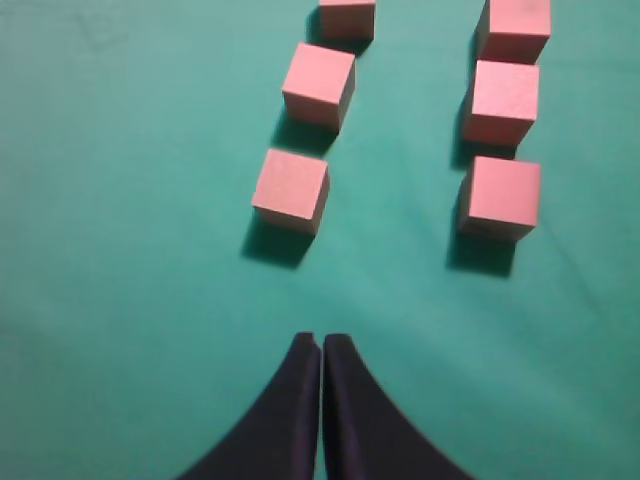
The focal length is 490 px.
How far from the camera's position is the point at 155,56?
0.961 ft

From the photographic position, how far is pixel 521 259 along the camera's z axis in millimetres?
246

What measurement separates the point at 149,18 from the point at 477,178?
220 mm

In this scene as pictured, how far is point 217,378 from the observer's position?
0.792 ft

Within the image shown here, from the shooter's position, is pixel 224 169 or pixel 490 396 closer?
pixel 490 396

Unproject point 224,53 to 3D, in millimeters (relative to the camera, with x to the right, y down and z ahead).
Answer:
(-57, -98, 288)

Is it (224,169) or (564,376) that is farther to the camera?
(224,169)

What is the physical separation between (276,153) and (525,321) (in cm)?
14.6

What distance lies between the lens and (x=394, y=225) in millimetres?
252

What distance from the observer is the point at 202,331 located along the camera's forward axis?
24.9 cm

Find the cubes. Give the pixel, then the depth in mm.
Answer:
[291,189], 239 mm

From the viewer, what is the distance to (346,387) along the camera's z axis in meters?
0.089

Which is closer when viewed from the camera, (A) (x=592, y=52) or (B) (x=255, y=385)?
(B) (x=255, y=385)

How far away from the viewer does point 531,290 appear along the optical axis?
24.2cm

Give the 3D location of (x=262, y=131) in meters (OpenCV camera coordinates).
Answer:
(-0.033, -0.050, 0.273)

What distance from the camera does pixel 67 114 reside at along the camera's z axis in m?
0.288

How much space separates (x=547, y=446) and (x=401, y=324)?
3.23 inches

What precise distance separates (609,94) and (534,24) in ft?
0.184
